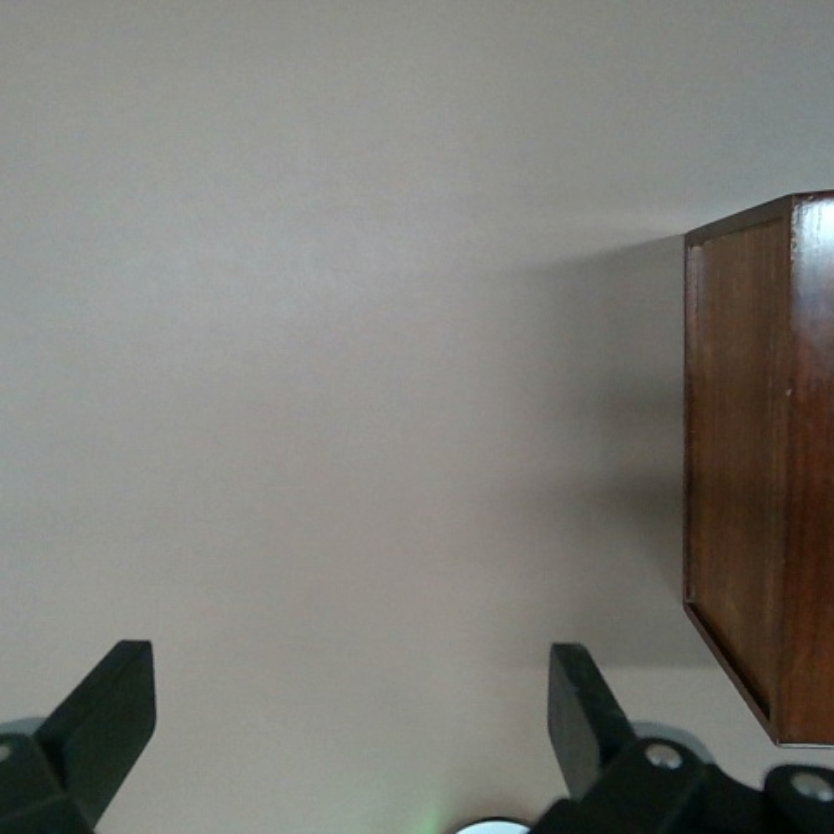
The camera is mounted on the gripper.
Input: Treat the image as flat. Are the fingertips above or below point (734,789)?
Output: In the image, the fingertips are above point (734,789).
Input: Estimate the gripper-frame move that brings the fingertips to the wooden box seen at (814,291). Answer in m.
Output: Using the gripper's own axes, the move from the fingertips to the wooden box seen at (814,291) is 0.25 m right, 0.12 m up and 0.23 m forward.
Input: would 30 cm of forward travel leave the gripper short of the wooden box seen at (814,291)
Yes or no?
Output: no
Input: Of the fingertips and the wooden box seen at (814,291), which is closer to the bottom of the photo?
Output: The fingertips are nearer the bottom of the photo than the wooden box seen at (814,291).
